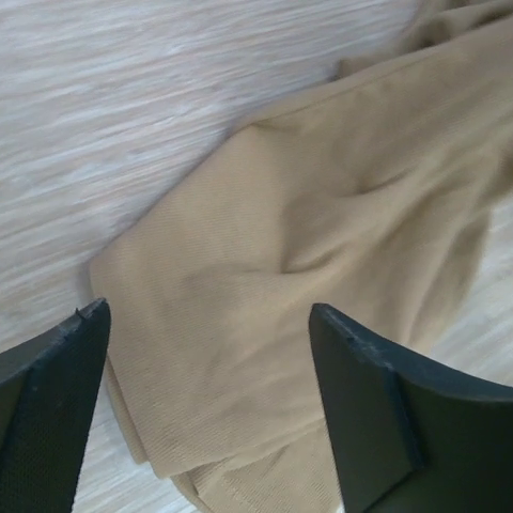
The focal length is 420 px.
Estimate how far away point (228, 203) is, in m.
0.244
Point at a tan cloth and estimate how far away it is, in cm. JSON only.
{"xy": [347, 198], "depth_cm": 23.9}
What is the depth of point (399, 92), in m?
0.245
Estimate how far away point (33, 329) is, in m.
0.211
